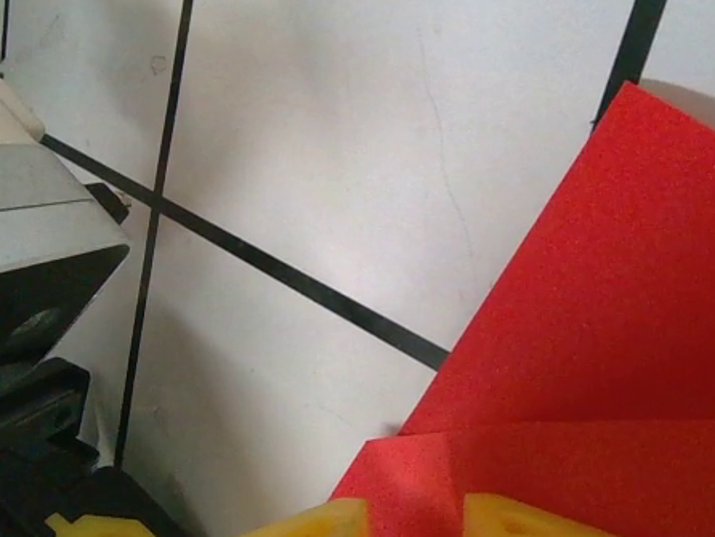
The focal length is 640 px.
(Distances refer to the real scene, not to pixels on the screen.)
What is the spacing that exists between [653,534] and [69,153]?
171 mm

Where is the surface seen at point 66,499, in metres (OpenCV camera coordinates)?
(-0.058, 0.046, 0.128)

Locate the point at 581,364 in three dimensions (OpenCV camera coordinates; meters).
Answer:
(0.029, 0.012, 0.079)

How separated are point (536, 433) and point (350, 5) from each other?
7.5cm

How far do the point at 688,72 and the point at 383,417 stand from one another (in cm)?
6.8

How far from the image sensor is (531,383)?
0.083 metres

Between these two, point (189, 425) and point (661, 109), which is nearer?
point (661, 109)

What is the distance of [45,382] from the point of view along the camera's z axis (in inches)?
6.28

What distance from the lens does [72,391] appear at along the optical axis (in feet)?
0.544

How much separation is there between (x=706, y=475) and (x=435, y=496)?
0.039 meters

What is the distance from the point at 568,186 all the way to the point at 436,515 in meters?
0.052

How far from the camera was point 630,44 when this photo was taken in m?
0.077

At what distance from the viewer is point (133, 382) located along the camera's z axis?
0.163 metres

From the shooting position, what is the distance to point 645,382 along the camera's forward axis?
0.073 metres

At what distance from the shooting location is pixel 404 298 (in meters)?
0.102

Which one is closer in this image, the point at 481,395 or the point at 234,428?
the point at 481,395

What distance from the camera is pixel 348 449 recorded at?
11.2 centimetres

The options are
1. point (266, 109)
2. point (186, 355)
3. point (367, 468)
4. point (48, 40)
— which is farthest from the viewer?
point (48, 40)

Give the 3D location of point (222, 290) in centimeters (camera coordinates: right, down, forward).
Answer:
(-2.8, 0.5, 13.6)

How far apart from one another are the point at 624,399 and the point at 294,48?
0.274 feet

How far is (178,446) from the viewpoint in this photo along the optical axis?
0.150 m

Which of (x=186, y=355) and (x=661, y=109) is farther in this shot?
(x=186, y=355)

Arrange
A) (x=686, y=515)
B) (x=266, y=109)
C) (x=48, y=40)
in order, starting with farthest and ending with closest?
(x=48, y=40) > (x=266, y=109) > (x=686, y=515)
